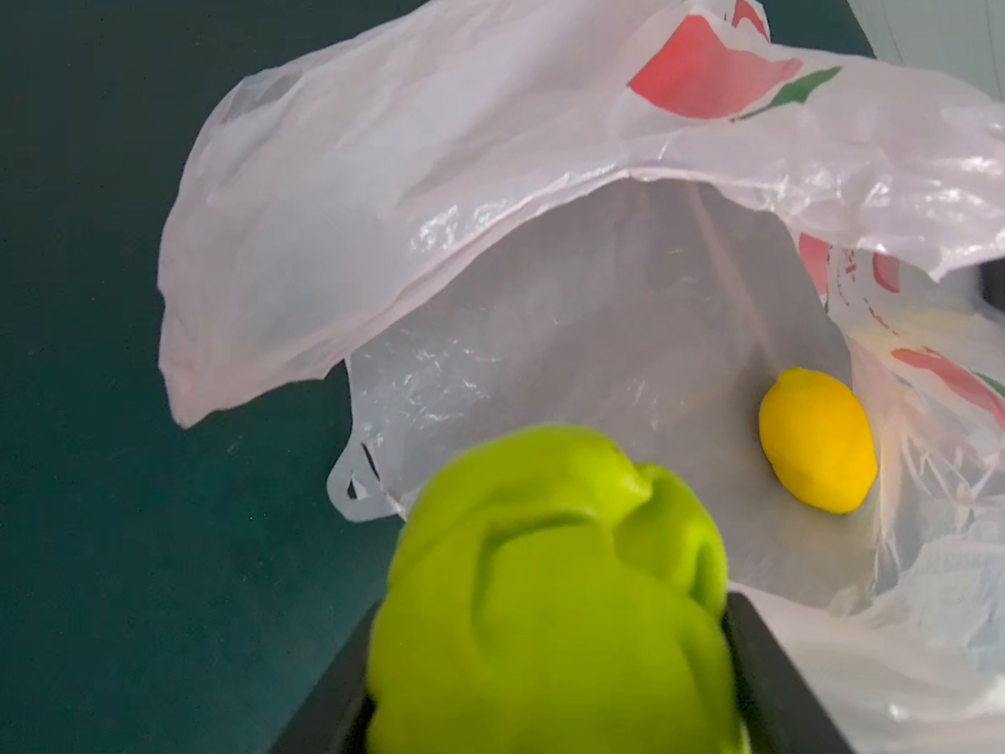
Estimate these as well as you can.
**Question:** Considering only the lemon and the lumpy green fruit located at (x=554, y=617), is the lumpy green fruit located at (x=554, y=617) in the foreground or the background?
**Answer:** the foreground

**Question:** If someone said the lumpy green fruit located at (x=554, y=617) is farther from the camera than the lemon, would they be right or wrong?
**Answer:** wrong

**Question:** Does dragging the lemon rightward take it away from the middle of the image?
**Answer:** yes

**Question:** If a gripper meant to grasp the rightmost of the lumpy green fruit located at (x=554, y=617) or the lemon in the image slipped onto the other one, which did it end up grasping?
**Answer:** the lumpy green fruit

